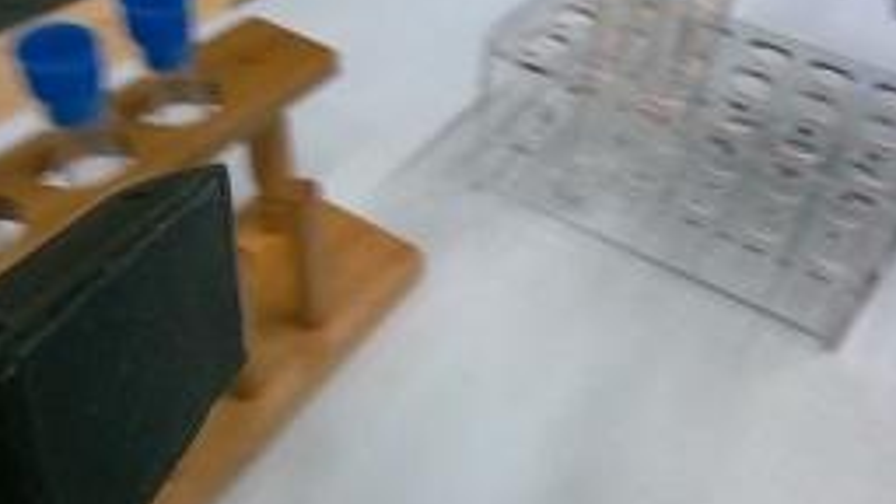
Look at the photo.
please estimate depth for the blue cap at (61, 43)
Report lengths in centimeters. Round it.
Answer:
16 cm.
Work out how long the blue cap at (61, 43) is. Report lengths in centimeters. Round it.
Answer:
Around 2 cm long.
